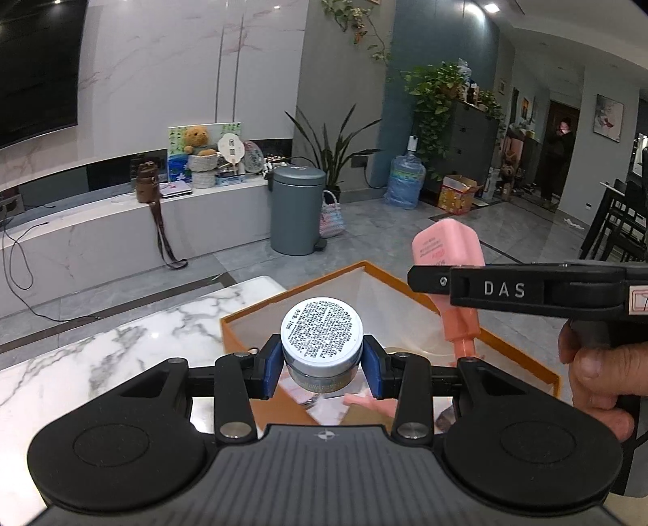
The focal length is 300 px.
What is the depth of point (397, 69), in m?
1.87
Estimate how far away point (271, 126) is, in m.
1.55
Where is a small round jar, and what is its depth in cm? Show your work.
Pixel: (322, 344)
Edge pixels: (283, 352), (363, 338)
Size in the image = sqrt((363 - 283)^2 + (352 - 338)^2) = 81 px
Real size: about 3.5 cm
Distance from the camera = focal length * real size / size in the image = 300 * 3.5 / 81 = 13.0 cm
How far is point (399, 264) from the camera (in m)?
1.51
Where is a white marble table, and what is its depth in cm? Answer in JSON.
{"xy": [122, 348], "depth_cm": 34.9}
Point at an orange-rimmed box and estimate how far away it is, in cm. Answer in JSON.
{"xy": [259, 310], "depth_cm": 30.0}
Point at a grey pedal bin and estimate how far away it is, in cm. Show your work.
Pixel: (298, 211)
Edge pixels: (290, 255), (298, 166)
Size in the image = sqrt((298 - 290)^2 + (255 - 166)^2) = 89 px
Real size: about 42.4 cm
Distance from the camera = focal length * real size / size in the image = 300 * 42.4 / 89 = 142.9 cm
